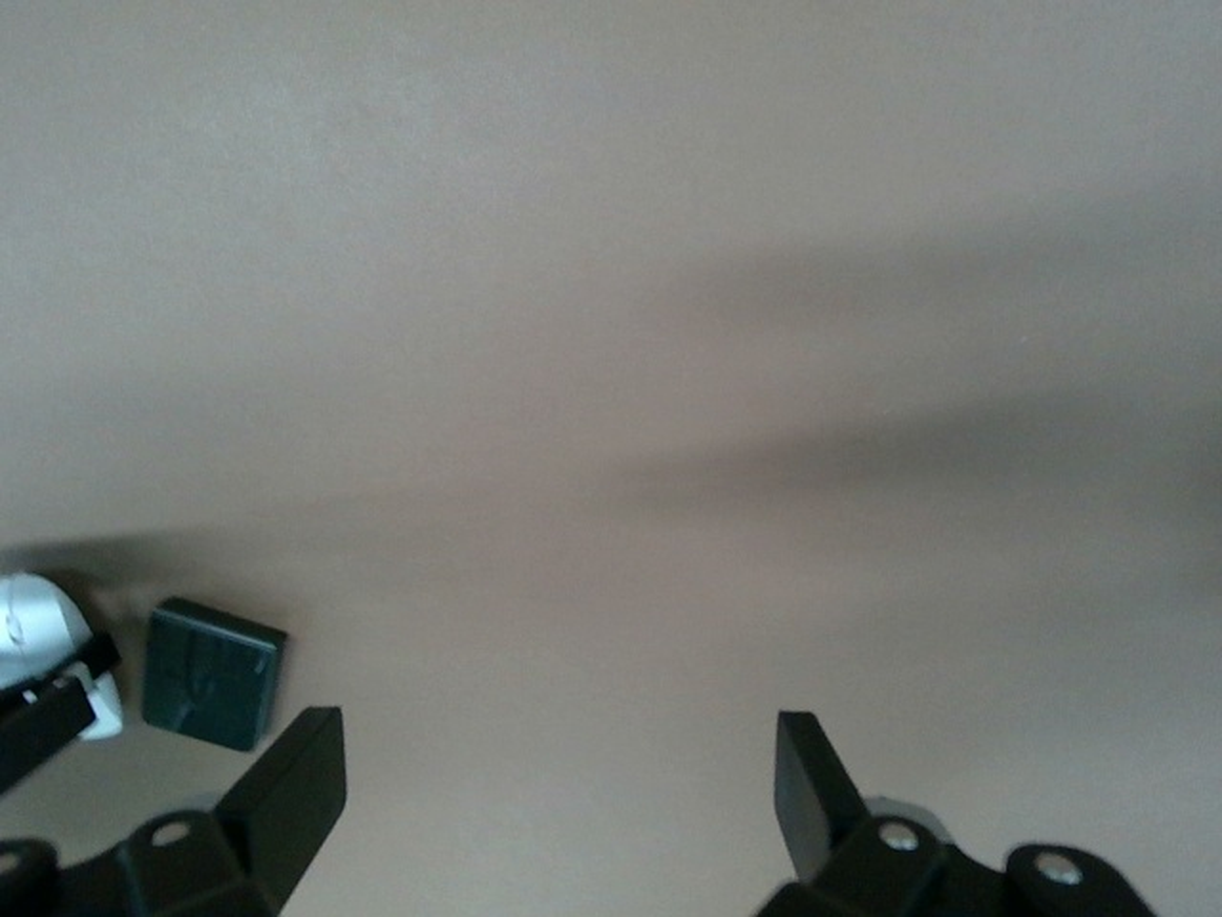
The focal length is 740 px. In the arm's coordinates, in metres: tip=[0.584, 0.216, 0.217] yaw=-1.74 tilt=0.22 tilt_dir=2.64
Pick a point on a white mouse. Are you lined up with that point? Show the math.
White mouse: at (44, 629)
Where the gripper would land: (621, 436)
Offset right in the picture ≈ -0.315 m
Offset up in the picture ≈ -0.103 m
Picture right, in the arm's axes = (cos(yaw), sin(yaw)) = (cos(-1.74), sin(-1.74)) = (-0.168, -0.986)
Picture up, in the arm's axes = (-sin(yaw), cos(yaw)) = (0.986, -0.168)
Move = offset right × picture right + offset up × picture up = -0.315 × (-0.168, -0.986) + (-0.103) × (0.986, -0.168) = (-0.049, 0.328) m
New position = tip + move = (0.584, 0.216) + (-0.049, 0.328) = (0.535, 0.544) m
Distance to move = √((-0.049)² + 0.328²) = 0.332 m
Lined up (within 0.02 m)? 0.332 ≥ 0.02, so no
